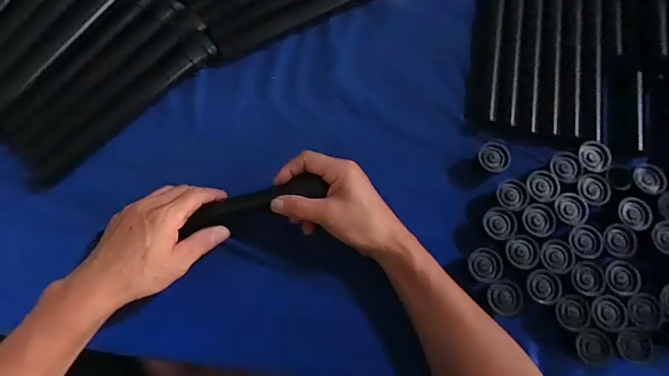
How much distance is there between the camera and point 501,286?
41.0 cm

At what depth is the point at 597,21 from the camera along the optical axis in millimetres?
499

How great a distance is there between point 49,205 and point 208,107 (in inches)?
8.38

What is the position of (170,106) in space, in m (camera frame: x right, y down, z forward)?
(-0.201, -0.100, 0.490)

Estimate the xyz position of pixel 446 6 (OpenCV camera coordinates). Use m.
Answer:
(0.148, -0.241, 0.533)

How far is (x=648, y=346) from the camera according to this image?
37.2cm

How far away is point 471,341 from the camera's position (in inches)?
14.57

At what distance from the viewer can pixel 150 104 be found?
19.15 inches

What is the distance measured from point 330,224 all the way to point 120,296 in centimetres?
19.5

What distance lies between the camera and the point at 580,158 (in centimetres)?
43.7

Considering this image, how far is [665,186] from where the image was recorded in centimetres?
40.9

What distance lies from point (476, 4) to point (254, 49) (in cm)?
29.7

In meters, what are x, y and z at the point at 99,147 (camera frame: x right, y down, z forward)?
(-0.279, -0.048, 0.477)

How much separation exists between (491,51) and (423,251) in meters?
0.27

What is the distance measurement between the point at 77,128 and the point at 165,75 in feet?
0.39

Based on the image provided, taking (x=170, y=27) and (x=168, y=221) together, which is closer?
(x=168, y=221)

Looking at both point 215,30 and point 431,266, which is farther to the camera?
point 215,30

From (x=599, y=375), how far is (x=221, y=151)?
1.591 ft

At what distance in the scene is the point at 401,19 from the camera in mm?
534

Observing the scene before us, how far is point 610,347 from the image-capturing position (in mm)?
391

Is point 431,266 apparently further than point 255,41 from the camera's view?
No

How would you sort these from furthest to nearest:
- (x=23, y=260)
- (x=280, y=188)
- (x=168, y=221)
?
(x=23, y=260)
(x=280, y=188)
(x=168, y=221)

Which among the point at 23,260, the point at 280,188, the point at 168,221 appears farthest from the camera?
the point at 23,260
